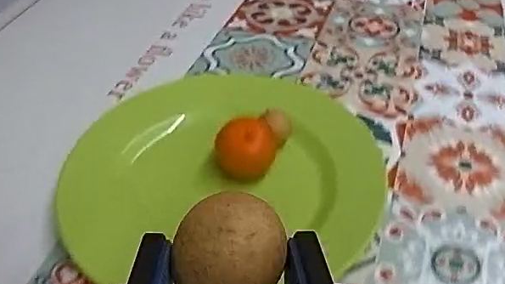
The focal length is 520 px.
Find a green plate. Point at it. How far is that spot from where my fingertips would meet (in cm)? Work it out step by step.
Where the fingertips would meet: at (232, 251), depth ≈ 12.9 cm
Green plate: at (143, 164), depth ≈ 37.1 cm
Forward = object depth − fingertip depth = 37.1 − 12.9 = 24.2 cm
Right of the fingertips ≈ -6.2 cm
Down from the fingertips ≈ 0.5 cm
Straight-line distance = √(forward² + right² + down²) = √(24.2² + (-6.2)² + 0.5²) = 25.0 cm
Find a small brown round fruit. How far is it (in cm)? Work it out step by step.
Pixel: (232, 236)
Opposite edges: (173, 252), (286, 252)
Apparent size = 286 − 173 = 113 px
True size ≈ 2.4 cm
Depth = focal length × true size ÷ apparent size = 520 × 2.4 ÷ 113 = 11.0 cm
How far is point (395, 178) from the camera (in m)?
0.350
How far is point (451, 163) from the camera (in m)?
0.355
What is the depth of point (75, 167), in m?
0.353
